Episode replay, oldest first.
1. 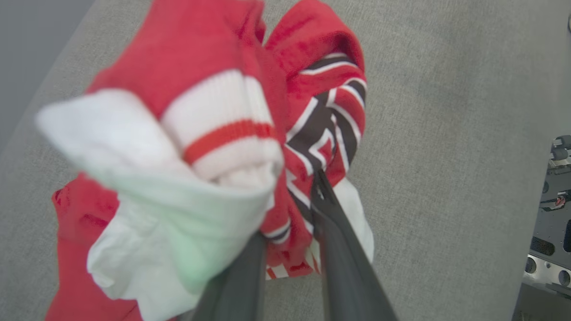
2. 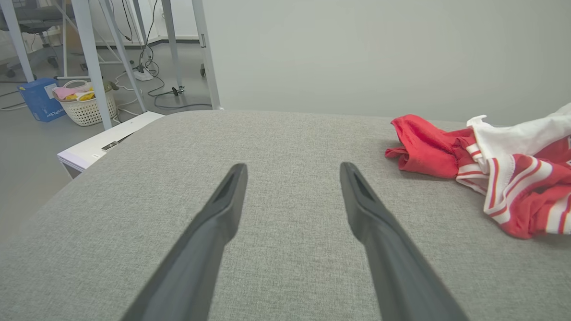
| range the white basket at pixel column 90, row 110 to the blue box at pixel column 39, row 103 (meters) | 0.31 |
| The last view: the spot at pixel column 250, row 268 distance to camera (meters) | 0.20 |
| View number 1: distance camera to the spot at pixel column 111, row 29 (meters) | 0.21 |
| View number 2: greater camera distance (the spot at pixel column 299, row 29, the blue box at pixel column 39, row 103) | blue box at pixel column 39, row 103 |
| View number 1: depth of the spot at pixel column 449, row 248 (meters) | 0.19 |
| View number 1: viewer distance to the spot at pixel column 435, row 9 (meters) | 0.22 |
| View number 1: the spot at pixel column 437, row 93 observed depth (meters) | 0.20 |
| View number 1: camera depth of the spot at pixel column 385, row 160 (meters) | 0.19 |
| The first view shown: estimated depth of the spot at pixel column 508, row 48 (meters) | 0.23 |
